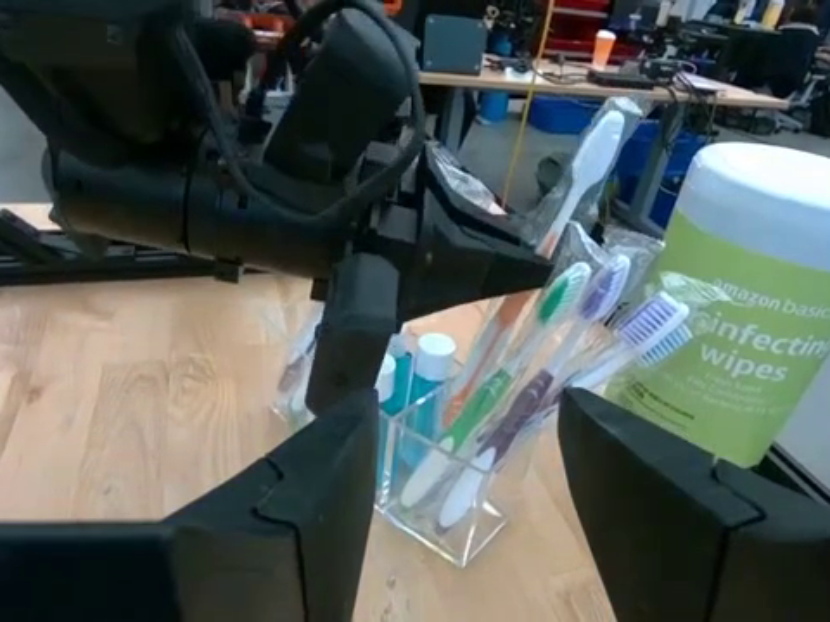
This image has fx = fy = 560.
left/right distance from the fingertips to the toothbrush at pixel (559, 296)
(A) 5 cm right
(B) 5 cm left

(A)

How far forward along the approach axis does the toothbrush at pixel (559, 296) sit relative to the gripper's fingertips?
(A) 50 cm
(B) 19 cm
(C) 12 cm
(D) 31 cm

(C)

